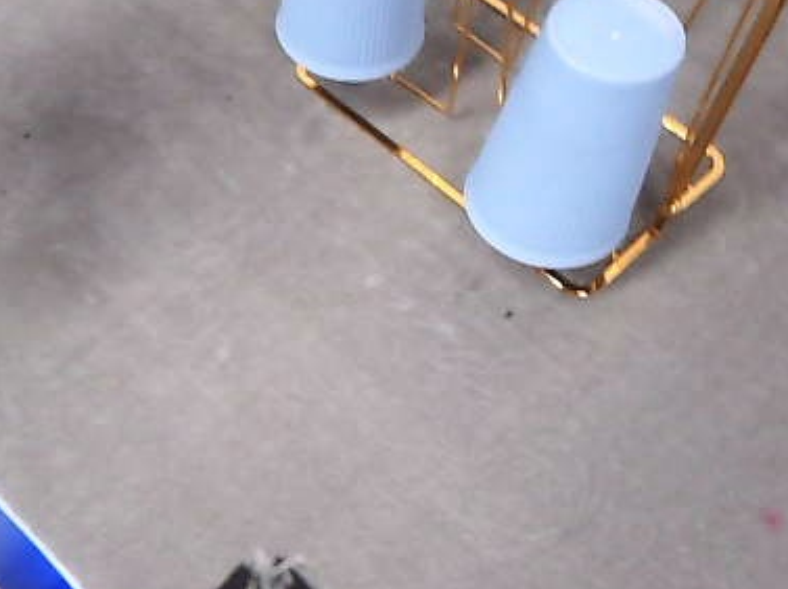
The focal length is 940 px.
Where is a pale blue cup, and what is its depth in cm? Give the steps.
Location: (557, 176)
Opposite edges: (508, 102), (653, 150)
Size in the image = sqrt((653 - 508)^2 + (150 - 102)^2) = 153 px
True size: about 6.5 cm
Depth = focal length * true size / size in the image = 940 * 6.5 / 153 = 39.9 cm
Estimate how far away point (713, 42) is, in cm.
56.6
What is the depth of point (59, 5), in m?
0.60
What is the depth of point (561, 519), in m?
0.45
